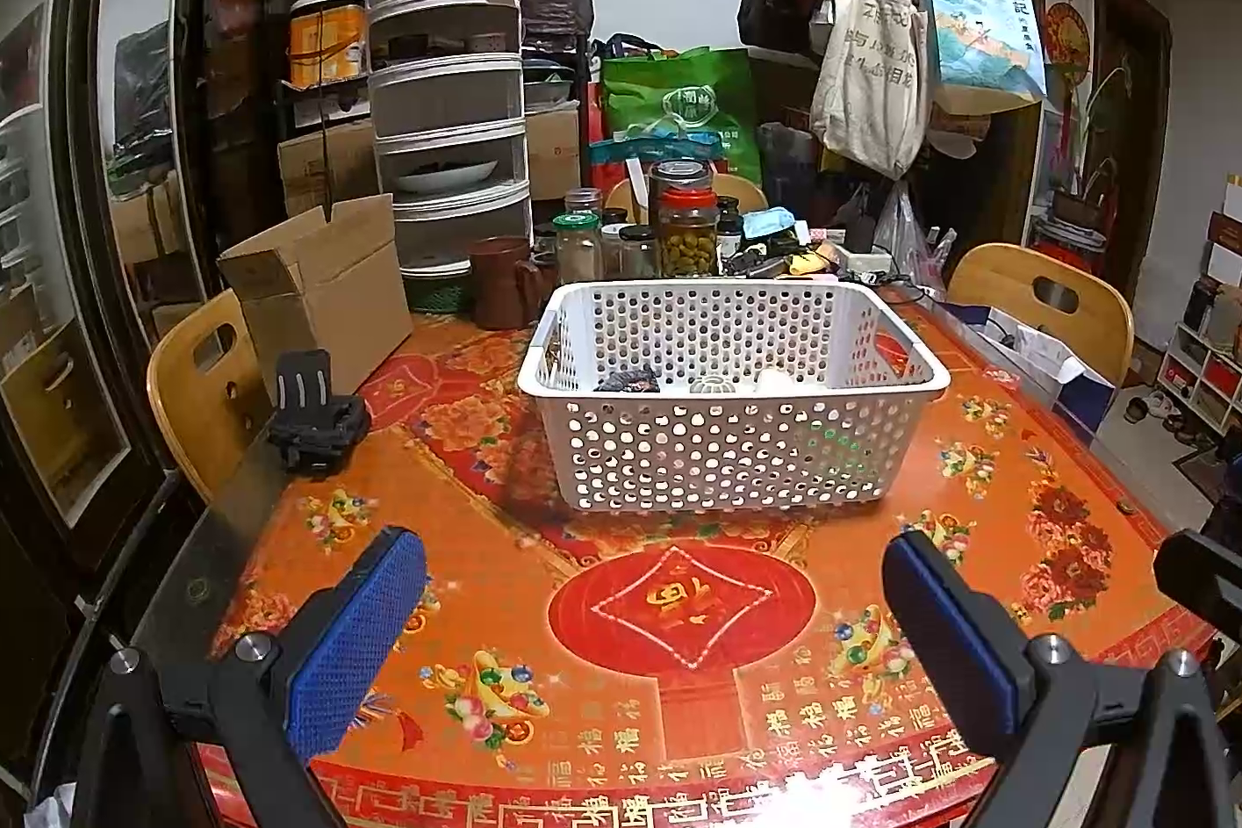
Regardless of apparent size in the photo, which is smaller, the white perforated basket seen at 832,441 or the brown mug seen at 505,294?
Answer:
the brown mug
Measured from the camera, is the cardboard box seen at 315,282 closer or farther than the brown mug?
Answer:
closer
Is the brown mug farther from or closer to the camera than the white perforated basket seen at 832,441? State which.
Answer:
farther
